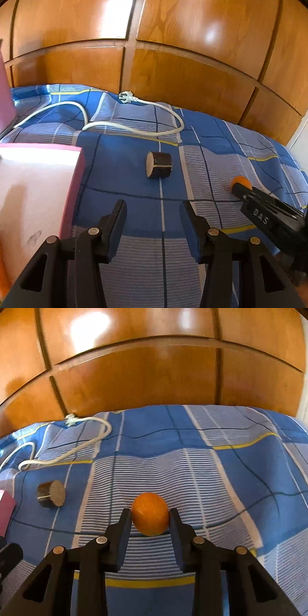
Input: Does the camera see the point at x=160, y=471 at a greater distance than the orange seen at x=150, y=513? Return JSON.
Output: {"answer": true}
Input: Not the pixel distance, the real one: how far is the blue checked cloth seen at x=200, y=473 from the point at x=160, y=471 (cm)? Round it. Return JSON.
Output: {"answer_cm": 5}
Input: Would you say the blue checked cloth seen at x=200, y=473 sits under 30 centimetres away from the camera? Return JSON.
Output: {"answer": true}
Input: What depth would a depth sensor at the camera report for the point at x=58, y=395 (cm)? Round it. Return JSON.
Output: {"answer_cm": 28}
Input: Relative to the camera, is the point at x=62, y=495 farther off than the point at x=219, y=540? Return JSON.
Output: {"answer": true}
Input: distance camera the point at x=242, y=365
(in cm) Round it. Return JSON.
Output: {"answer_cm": 25}
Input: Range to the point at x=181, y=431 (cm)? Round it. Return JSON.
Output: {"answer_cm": 23}
